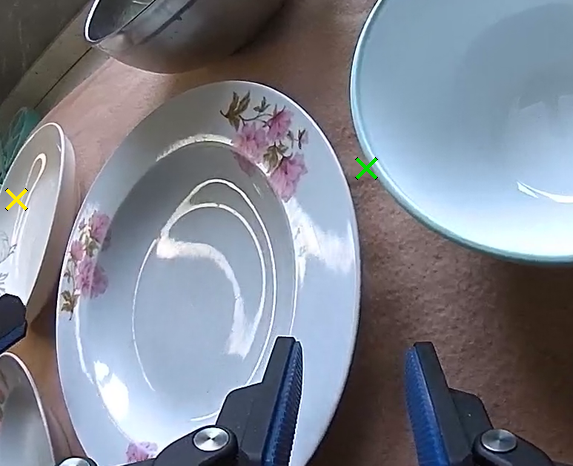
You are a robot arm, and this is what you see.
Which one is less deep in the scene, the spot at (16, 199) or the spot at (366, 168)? the spot at (366, 168)
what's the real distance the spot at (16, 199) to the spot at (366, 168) Best guess: 0.363m.
